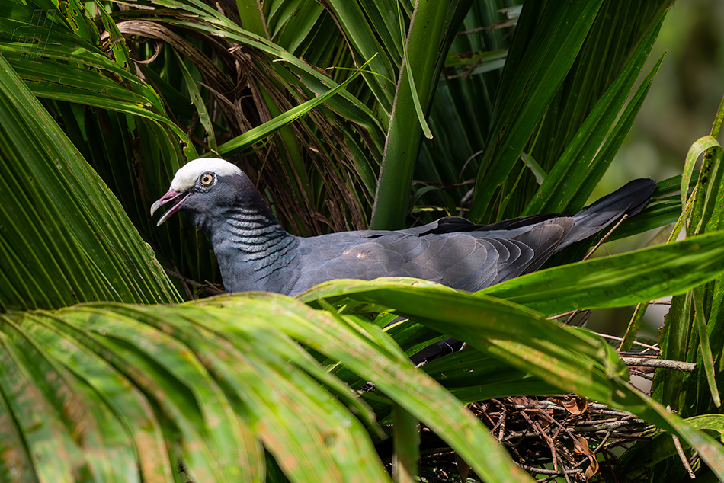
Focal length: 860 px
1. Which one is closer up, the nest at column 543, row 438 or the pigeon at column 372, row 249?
nest
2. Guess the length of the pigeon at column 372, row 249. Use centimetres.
34.1
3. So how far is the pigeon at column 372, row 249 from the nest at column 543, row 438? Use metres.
0.174
